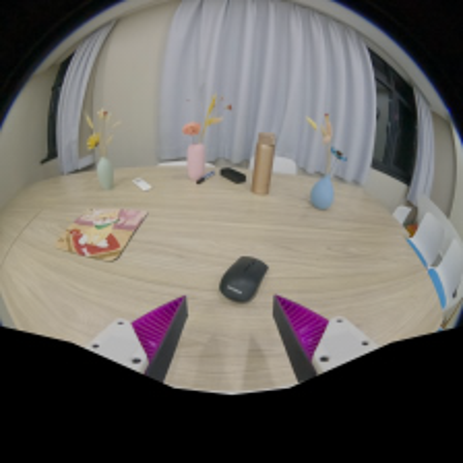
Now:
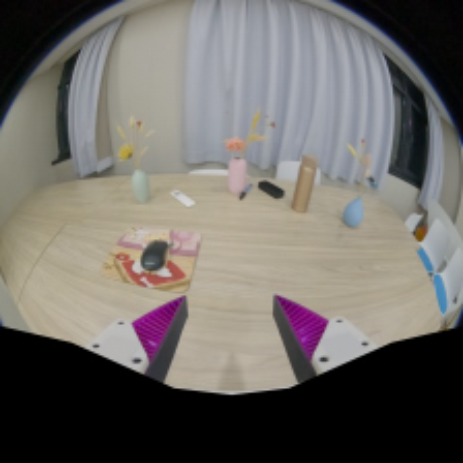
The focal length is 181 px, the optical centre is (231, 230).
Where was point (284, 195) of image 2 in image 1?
[245, 179]
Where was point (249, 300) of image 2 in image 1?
[175, 272]
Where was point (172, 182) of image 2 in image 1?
[138, 173]
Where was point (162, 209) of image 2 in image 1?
[120, 194]
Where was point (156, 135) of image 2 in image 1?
[133, 133]
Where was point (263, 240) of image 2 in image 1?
[209, 217]
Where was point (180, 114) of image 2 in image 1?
[156, 112]
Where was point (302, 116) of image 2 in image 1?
[276, 110]
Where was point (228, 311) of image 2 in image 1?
[150, 281]
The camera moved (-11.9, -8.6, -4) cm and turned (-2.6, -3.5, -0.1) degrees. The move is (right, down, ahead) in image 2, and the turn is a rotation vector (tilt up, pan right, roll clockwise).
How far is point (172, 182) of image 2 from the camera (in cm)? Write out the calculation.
Match in image 1: (138, 173)
Lens distortion: too large to triangulate
Depth: about 81.1 cm
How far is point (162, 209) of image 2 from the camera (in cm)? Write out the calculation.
Match in image 1: (120, 194)
Lens distortion: too large to triangulate
Depth: about 61.8 cm
